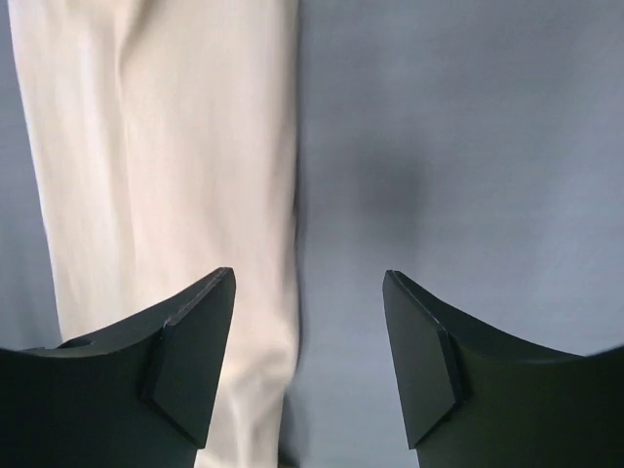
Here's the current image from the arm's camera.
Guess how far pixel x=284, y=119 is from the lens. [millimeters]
Pixel x=284, y=119 sits about 208 millimeters away.
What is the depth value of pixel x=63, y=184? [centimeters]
It's roughly 27.0 centimeters from the lens.
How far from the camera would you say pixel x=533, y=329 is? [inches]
Around 7.4 inches.
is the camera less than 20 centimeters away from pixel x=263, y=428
Nope.
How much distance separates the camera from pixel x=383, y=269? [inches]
It's roughly 8.2 inches from the lens.
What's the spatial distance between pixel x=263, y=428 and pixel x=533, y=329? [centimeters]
~18.1 centimeters
